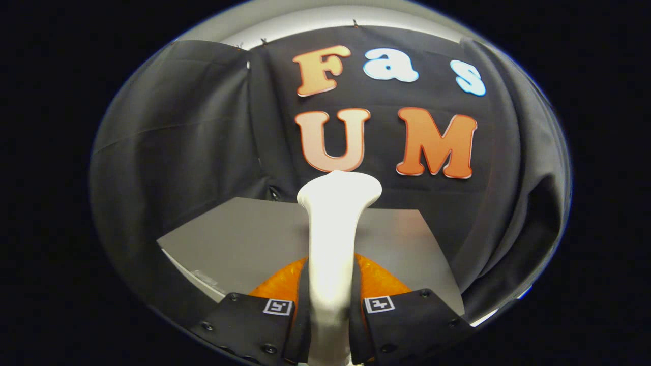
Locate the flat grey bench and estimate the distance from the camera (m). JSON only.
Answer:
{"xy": [244, 239], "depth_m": 0.244}

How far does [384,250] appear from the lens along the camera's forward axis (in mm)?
210

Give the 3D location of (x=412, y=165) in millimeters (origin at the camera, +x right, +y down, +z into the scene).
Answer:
(340, -112, 617)

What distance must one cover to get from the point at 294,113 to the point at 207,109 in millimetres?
406

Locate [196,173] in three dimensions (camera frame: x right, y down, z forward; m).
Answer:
(-0.514, -0.074, 0.493)

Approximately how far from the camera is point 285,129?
0.724 m

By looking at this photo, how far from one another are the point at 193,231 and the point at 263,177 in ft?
1.955

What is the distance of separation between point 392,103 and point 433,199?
49.9 centimetres

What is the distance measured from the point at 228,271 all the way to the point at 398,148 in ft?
2.225

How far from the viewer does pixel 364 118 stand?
58.8 cm

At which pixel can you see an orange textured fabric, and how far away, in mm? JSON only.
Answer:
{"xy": [379, 282], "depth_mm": 89}

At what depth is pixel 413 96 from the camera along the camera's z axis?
501mm

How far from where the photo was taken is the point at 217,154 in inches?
22.80

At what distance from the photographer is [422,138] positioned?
559 millimetres

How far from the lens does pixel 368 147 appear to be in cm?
63.9

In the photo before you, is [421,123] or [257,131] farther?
[257,131]

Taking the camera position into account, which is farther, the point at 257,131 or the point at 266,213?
the point at 257,131

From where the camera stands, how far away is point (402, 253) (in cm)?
19.8
